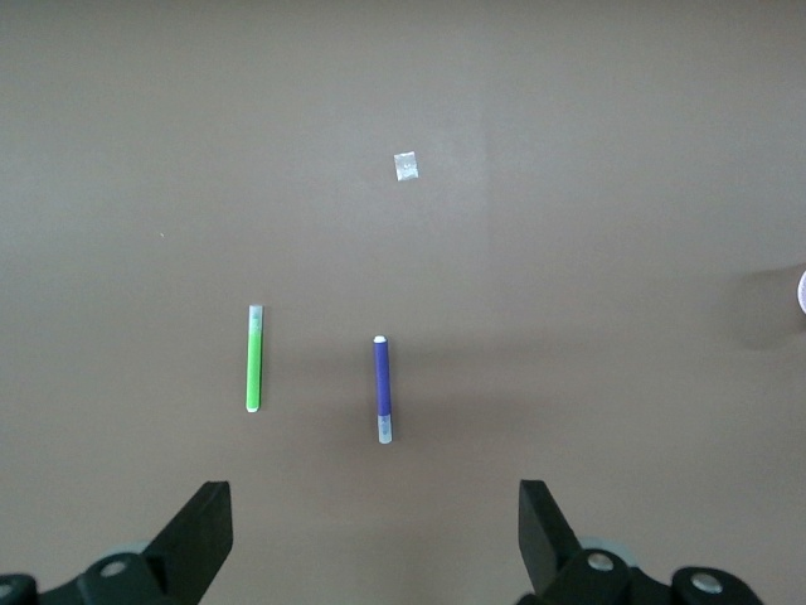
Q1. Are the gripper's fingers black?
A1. Yes, they are black.

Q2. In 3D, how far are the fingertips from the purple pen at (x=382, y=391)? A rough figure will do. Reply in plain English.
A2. Looks like 428 millimeters.

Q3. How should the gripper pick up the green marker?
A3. Close the jaws gently across its narrow sides near the middle and lift straight up.

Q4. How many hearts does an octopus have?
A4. An octopus has three hearts.

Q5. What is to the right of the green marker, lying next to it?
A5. A blue-purple marker

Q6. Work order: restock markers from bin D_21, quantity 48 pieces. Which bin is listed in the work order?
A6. Bin D_21

